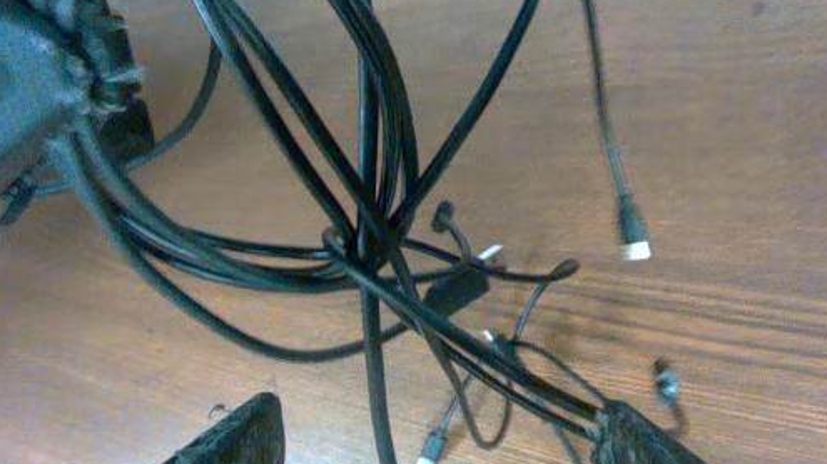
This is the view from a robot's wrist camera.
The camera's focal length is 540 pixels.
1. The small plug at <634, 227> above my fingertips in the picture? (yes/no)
Yes.
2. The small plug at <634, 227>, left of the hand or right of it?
right
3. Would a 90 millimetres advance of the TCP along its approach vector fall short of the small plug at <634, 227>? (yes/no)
Yes.
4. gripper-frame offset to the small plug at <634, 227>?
108 millimetres right / 60 millimetres down / 213 millimetres forward.
